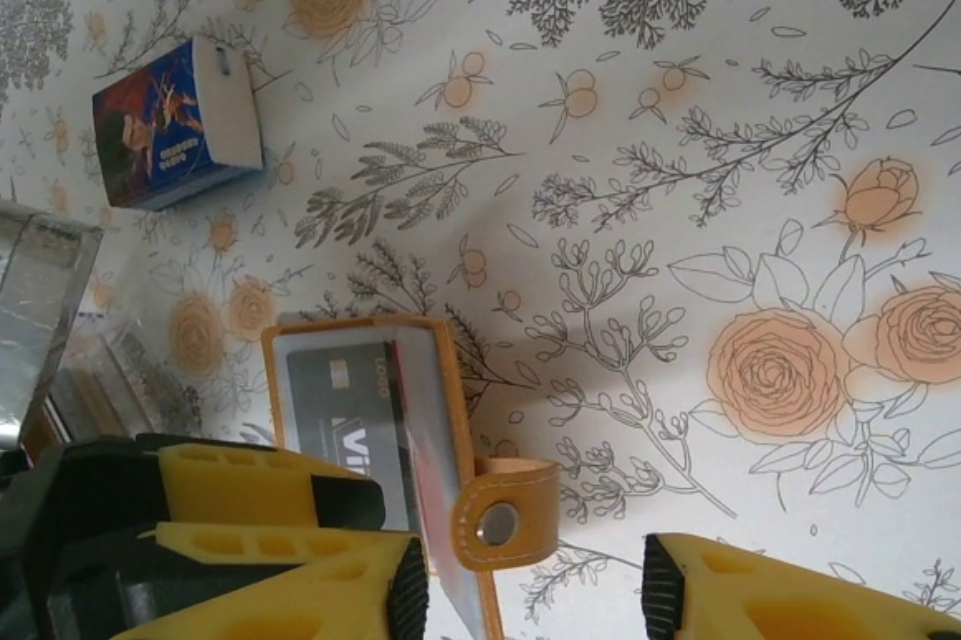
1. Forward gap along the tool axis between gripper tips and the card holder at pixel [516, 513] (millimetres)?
52 mm
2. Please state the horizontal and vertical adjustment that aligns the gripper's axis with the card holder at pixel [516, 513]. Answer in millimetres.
left: 3 mm and down: 37 mm
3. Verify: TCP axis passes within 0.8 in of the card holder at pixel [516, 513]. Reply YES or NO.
NO
